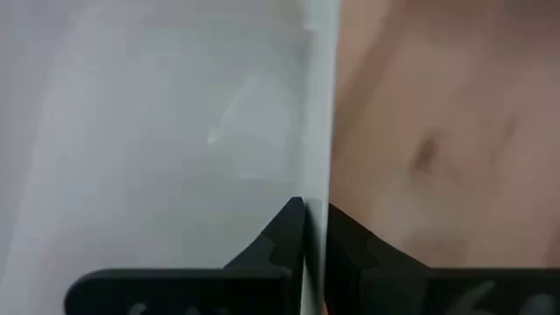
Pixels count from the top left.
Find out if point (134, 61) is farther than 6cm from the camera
yes
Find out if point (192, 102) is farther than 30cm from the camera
no
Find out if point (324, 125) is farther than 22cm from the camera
no
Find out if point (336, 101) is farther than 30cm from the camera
no
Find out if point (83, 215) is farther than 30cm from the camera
no
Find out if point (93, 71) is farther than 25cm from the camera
no
